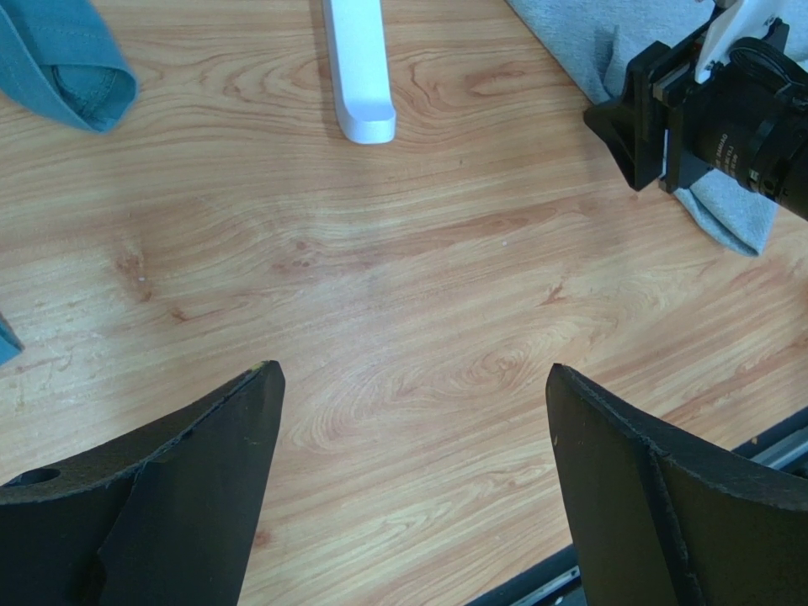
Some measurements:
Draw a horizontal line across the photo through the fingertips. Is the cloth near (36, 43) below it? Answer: No.
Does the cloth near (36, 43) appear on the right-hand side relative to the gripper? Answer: No
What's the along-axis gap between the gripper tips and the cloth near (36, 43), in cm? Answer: That'd be 16.4 cm.
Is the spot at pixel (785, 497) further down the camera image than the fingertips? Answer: Yes.
